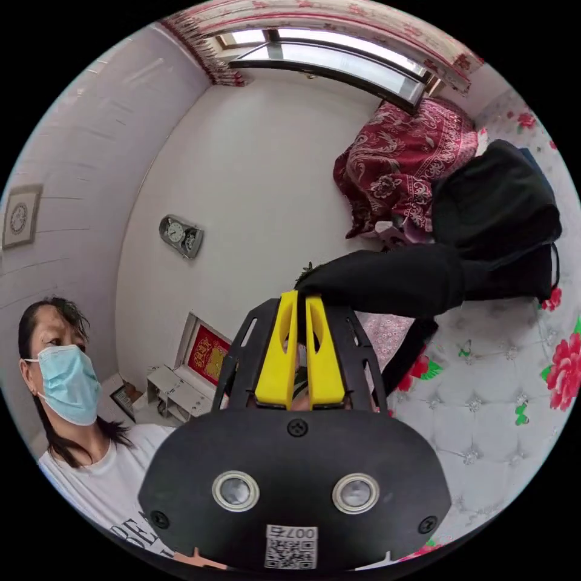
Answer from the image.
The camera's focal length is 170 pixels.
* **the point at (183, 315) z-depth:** 159 cm
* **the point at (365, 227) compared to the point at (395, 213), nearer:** the point at (395, 213)
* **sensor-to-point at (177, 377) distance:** 198 cm
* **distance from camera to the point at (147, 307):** 165 cm
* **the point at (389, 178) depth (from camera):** 67 cm
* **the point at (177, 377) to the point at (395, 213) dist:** 301 cm
